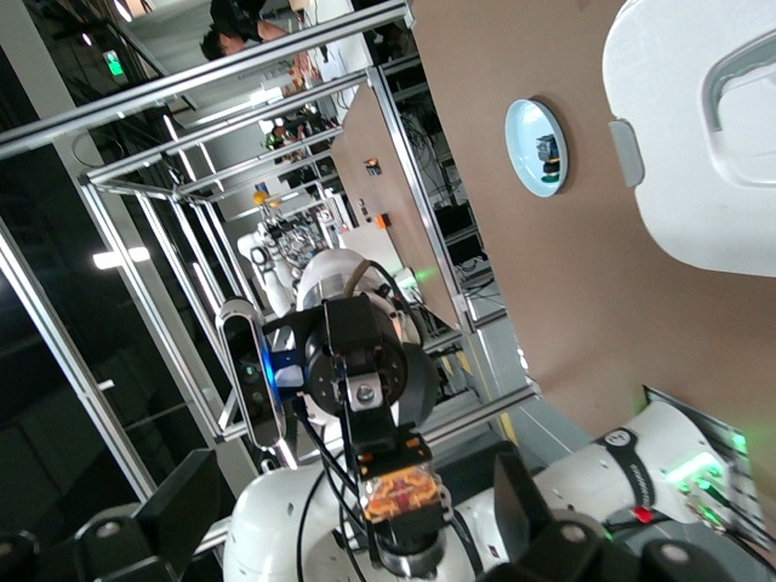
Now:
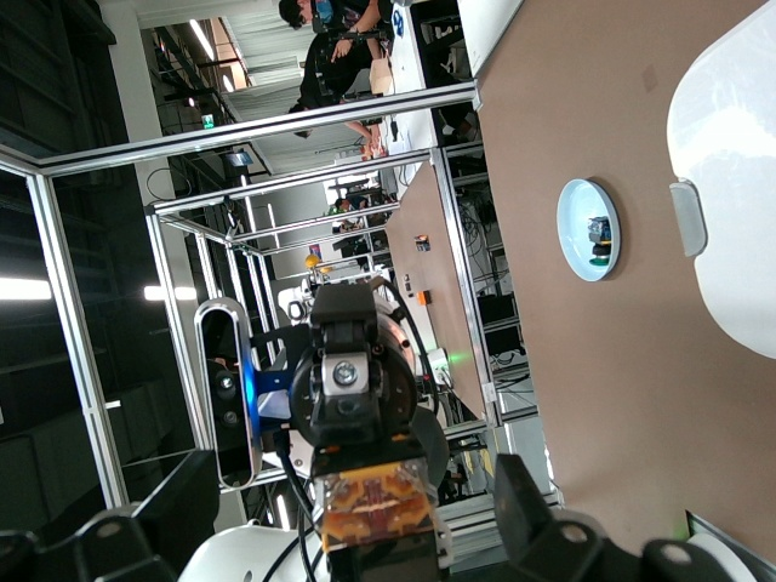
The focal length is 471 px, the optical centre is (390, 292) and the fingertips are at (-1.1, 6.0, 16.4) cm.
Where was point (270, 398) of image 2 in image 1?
[284, 372]
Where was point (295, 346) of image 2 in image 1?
[300, 330]
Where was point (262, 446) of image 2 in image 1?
[284, 412]
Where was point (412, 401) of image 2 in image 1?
[405, 368]
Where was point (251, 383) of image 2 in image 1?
[270, 368]
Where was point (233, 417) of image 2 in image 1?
[259, 396]
